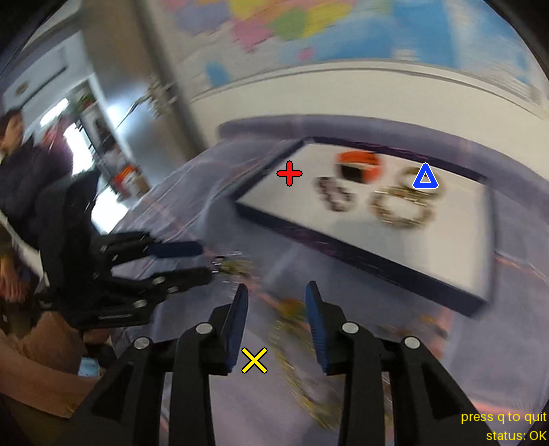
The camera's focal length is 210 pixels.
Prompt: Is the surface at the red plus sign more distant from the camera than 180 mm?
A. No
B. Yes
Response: B

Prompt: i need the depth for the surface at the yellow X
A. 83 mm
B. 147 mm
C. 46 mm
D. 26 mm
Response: B

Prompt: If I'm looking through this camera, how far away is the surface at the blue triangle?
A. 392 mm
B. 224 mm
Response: B

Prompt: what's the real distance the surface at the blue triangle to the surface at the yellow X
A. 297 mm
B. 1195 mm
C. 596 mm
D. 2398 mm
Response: A

